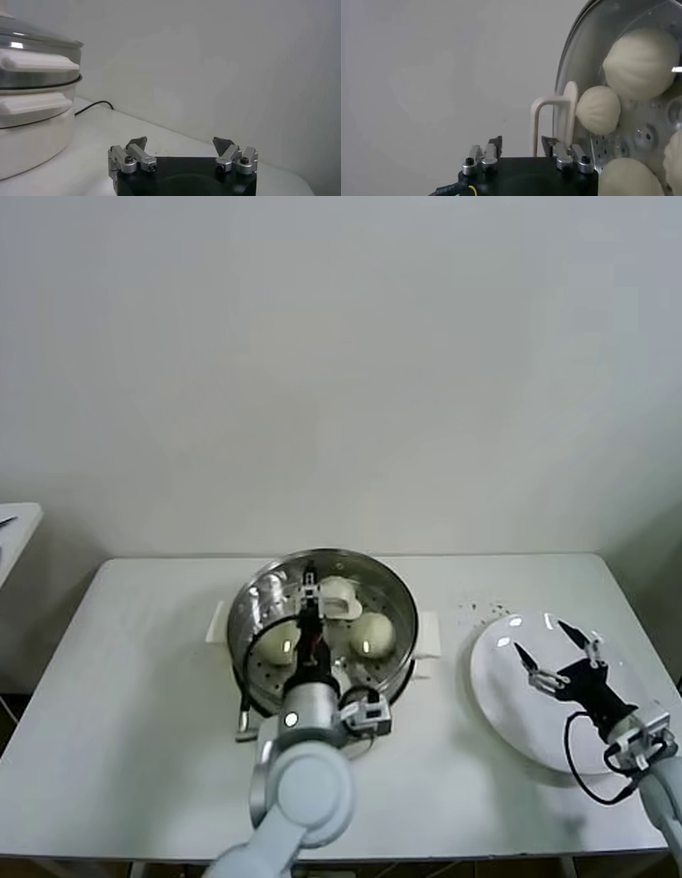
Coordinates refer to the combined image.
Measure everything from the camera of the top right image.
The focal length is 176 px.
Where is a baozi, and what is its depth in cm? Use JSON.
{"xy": [642, 63], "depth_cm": 17.4}
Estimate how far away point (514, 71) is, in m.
0.522
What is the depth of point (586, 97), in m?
0.279
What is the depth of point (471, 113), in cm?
53.9
